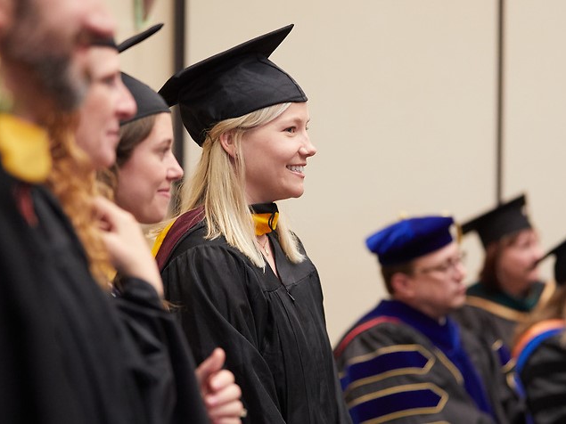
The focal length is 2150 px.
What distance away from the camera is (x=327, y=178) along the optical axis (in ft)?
41.1

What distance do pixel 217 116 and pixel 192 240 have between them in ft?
1.67

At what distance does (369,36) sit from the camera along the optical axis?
1282 cm

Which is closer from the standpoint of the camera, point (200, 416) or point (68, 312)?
point (68, 312)

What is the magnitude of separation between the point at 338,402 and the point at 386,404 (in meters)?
2.76

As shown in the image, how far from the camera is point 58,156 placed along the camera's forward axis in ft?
10.3

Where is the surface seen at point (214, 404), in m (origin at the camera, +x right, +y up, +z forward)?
(-0.13, -0.36, 3.95)

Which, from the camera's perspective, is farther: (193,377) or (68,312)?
(193,377)

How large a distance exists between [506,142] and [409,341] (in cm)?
475

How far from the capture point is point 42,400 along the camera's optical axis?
259 cm

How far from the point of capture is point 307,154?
5.98 meters

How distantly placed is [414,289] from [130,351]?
6.40 m

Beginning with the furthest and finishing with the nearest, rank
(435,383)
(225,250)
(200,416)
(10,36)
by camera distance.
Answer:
(435,383), (225,250), (200,416), (10,36)

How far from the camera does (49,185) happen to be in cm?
313

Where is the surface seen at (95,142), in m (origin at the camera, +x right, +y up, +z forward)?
(-0.28, 0.11, 3.23)

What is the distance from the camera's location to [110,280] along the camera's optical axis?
12.6 ft

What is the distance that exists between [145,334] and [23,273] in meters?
0.66

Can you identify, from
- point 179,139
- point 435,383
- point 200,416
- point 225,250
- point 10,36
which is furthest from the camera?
point 179,139

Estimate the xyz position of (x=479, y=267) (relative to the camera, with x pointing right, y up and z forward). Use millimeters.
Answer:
(1235, -351, 13516)

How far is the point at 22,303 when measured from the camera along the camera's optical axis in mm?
2569

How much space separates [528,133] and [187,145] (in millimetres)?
2928

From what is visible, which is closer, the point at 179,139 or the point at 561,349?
the point at 561,349

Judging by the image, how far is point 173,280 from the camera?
556 cm
